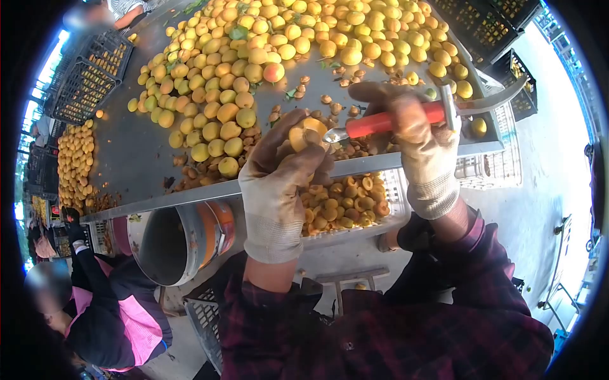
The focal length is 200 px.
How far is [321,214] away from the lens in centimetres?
57.6

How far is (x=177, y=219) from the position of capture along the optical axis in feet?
1.33

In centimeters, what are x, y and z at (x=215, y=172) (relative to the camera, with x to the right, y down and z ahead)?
(-19.3, -2.9, 36.1)

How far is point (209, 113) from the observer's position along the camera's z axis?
0.36m

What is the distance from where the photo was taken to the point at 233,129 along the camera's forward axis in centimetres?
35.4

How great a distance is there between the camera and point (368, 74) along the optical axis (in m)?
0.40

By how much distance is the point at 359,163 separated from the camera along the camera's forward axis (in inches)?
12.41

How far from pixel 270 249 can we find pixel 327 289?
65.1 centimetres

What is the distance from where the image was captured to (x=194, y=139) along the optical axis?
14.02 inches

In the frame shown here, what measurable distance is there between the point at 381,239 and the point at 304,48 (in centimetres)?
70.9

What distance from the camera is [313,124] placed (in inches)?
7.76

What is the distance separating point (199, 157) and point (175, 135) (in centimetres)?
10.8

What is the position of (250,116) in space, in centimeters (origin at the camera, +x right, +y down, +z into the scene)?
(-12.1, -14.3, 35.9)

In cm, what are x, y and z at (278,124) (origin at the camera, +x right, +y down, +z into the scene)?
(-3.4, -6.7, 19.8)

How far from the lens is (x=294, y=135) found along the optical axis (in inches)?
7.78

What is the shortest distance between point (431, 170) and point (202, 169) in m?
0.40

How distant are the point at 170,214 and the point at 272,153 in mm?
395
